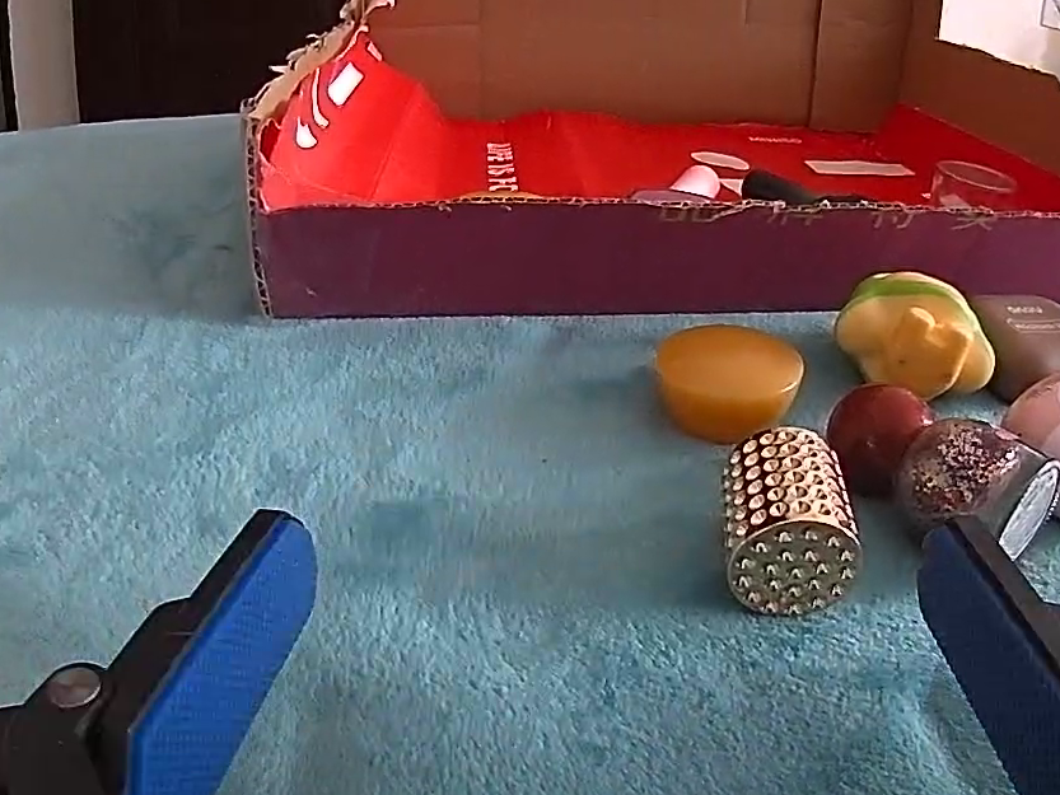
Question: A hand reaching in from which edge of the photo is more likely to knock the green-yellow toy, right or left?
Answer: right

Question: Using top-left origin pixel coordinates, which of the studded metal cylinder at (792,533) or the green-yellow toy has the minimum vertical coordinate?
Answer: the green-yellow toy

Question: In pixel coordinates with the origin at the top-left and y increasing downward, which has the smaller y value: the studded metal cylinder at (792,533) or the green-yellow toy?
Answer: the green-yellow toy

